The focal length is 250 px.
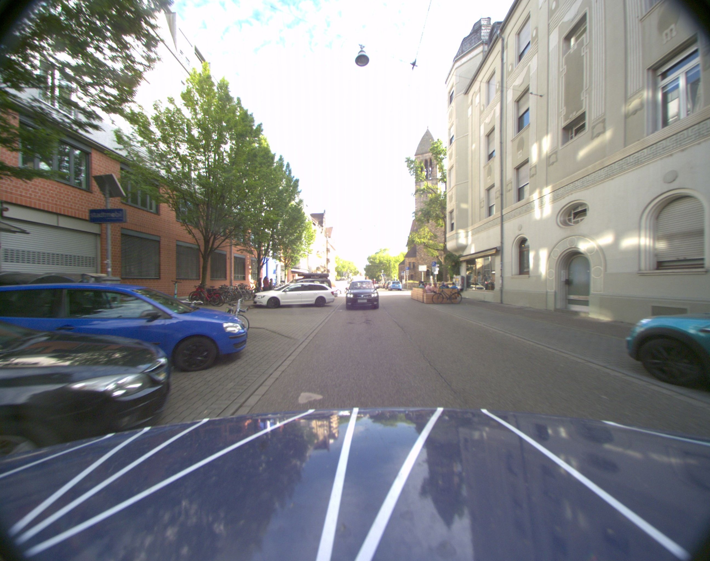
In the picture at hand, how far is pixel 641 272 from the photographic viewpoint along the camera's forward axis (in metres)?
7.31

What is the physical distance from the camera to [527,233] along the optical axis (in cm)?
1226

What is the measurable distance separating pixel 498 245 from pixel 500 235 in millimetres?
648

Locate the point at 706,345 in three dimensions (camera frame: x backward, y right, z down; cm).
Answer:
(-300, 420, 75)

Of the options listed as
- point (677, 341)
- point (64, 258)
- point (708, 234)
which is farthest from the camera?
point (64, 258)

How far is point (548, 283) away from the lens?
428 inches

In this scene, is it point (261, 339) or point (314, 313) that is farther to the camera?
point (314, 313)

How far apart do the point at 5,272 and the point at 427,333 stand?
14176mm

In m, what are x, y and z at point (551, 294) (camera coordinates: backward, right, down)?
(-10.72, 8.39, 0.47)

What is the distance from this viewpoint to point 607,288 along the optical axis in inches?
326

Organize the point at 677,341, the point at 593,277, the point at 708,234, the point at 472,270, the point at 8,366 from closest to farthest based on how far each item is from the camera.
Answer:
the point at 8,366
the point at 677,341
the point at 708,234
the point at 593,277
the point at 472,270

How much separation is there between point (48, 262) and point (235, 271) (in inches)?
545

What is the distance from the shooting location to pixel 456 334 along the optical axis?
7534 millimetres

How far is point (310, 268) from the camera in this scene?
57934 millimetres

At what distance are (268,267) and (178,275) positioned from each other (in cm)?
1735

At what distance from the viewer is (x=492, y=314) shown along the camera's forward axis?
11.3 m

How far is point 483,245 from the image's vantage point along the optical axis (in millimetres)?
16710

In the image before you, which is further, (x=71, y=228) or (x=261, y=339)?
(x=71, y=228)

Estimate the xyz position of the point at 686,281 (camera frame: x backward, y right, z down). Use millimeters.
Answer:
(-6246, 8258, -38)

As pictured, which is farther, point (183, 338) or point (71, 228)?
point (71, 228)

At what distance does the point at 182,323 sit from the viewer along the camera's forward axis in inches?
168

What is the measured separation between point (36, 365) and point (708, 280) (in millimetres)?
11681

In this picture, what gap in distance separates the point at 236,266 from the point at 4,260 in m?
15.4
